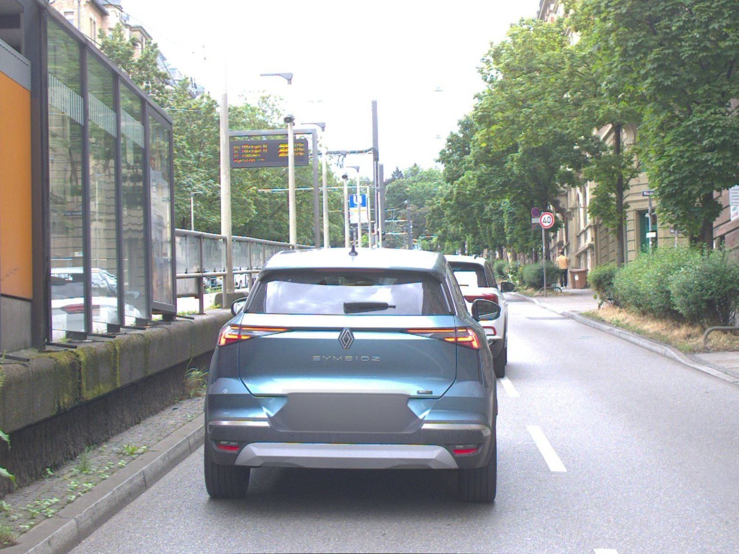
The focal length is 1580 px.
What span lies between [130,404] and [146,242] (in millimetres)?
1984

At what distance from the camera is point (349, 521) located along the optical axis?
29.9 ft

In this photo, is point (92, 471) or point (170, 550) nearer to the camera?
point (170, 550)

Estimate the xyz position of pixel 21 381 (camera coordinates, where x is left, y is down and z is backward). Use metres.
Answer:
(1.88, 0.56, -8.53)

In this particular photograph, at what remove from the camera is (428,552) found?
26.9 ft

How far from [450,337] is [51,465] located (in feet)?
8.65

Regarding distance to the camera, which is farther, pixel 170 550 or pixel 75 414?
pixel 75 414

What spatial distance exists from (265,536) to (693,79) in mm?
18183

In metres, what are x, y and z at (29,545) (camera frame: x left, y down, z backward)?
(1.61, 1.27, -7.48)

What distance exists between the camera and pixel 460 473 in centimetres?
859

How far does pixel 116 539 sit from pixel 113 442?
2.82m

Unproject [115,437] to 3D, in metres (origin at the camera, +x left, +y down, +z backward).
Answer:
(1.81, 1.14, -11.23)

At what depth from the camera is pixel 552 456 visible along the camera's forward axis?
12064mm

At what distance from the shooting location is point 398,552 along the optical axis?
8206mm

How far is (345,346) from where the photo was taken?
333 inches

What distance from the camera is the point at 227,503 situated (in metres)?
9.15

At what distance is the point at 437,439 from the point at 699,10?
17908 mm

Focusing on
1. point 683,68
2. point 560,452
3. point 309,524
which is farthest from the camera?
point 683,68

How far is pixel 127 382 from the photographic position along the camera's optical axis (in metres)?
11.4

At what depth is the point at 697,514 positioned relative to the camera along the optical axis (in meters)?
9.71

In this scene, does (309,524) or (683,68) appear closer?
(309,524)

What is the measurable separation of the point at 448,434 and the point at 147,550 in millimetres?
1713

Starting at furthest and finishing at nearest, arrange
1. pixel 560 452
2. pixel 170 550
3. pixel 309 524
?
pixel 560 452, pixel 309 524, pixel 170 550
